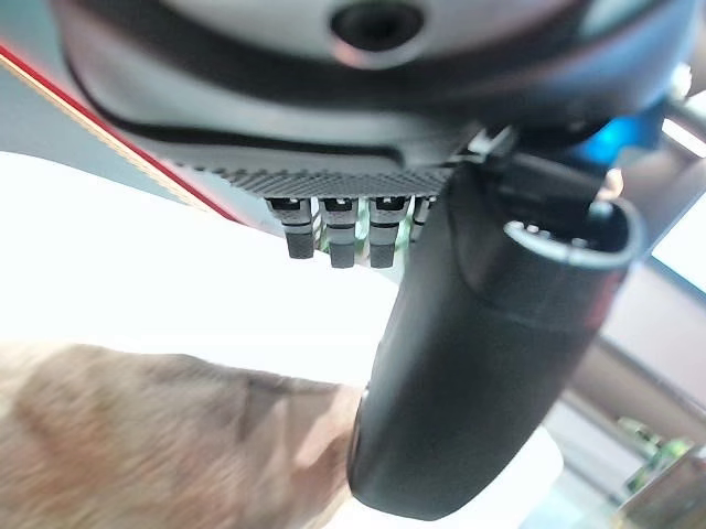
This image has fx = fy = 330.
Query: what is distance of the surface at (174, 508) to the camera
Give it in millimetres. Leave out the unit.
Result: 99
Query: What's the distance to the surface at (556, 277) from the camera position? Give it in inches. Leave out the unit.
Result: 1.9
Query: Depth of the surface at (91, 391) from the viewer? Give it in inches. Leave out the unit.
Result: 4.3
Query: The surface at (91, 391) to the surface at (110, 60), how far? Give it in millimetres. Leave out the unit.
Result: 108
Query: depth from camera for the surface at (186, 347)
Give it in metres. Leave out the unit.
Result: 0.149
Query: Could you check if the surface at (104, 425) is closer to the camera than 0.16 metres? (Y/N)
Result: Y.
